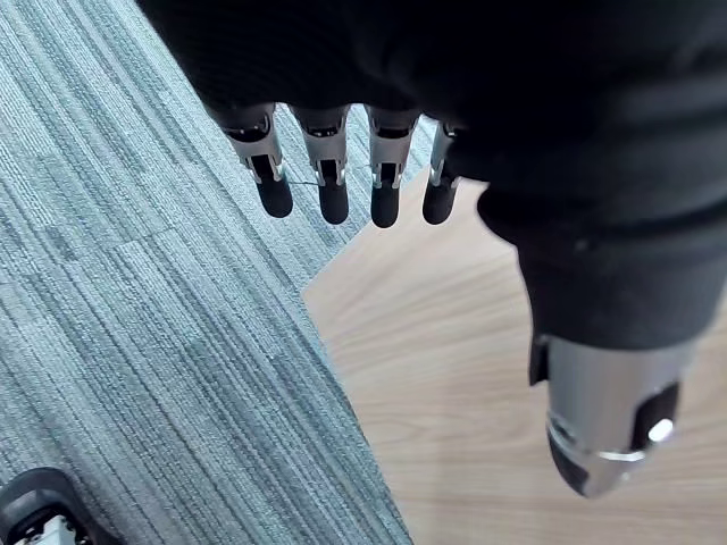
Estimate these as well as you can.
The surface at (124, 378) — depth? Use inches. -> 15.2 in
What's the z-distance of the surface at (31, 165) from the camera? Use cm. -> 42.1 cm
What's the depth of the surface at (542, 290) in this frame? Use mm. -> 53 mm
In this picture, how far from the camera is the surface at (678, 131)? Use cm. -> 3.8 cm
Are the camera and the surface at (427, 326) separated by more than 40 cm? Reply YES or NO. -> NO
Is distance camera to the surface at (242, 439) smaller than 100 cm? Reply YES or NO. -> YES
